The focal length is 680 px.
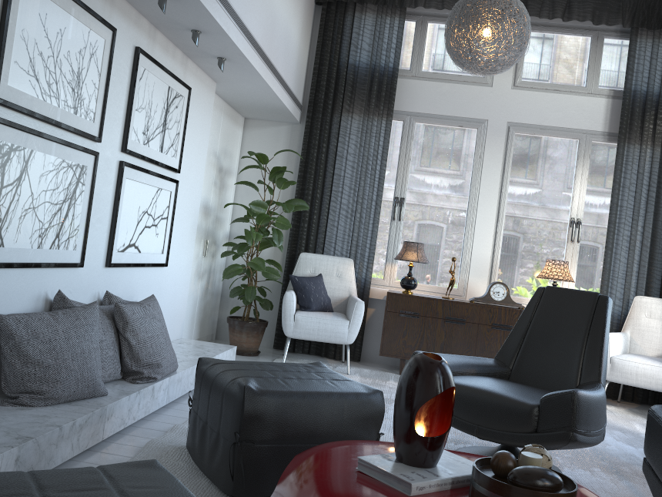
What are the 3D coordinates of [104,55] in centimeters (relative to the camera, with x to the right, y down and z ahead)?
(-100, -85, 301)

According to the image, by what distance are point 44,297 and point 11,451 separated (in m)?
0.92

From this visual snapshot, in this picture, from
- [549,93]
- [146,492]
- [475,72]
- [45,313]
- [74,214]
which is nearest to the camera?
[146,492]

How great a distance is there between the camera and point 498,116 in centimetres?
553

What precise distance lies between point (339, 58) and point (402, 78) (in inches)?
21.8

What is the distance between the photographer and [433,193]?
5606mm

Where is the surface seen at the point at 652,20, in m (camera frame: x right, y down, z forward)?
(2.51, -1.78, 5.27)

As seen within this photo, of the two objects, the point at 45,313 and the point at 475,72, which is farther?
the point at 475,72

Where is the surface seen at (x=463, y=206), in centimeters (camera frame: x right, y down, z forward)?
(108, -35, 557)

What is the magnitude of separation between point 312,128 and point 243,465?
3784mm

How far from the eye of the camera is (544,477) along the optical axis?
5.01 ft

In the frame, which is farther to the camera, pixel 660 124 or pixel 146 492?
pixel 660 124

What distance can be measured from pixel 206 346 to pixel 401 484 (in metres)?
2.92

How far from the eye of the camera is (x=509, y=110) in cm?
552

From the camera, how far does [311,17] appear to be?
5.60 m

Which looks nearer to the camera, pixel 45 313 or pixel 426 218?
pixel 45 313

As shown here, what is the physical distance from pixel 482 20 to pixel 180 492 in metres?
3.31

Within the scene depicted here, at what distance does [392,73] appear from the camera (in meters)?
5.55

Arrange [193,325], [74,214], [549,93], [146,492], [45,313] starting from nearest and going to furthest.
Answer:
1. [146,492]
2. [45,313]
3. [74,214]
4. [193,325]
5. [549,93]

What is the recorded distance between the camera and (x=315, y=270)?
537cm

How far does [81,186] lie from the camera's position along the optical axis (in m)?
2.96

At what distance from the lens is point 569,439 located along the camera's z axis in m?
2.55

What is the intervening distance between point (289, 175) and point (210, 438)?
3.57m
